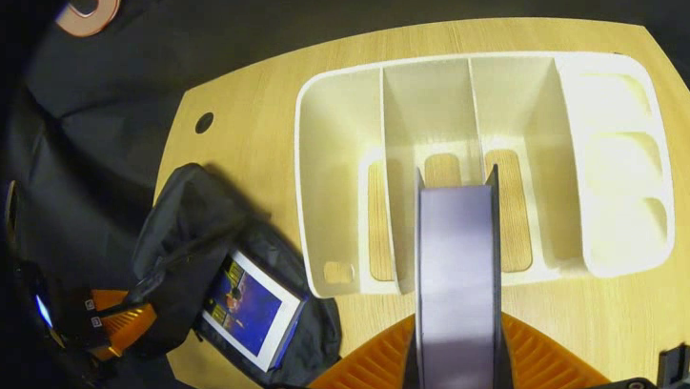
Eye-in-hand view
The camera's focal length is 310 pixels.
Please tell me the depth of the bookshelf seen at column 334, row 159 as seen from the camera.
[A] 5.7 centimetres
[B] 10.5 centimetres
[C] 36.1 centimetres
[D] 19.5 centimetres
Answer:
[C]
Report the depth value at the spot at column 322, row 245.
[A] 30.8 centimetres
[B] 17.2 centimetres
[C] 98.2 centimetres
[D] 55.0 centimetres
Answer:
[A]
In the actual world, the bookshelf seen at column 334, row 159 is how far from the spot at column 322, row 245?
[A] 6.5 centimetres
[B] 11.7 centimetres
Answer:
[B]
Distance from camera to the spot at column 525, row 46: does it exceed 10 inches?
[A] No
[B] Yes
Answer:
[B]
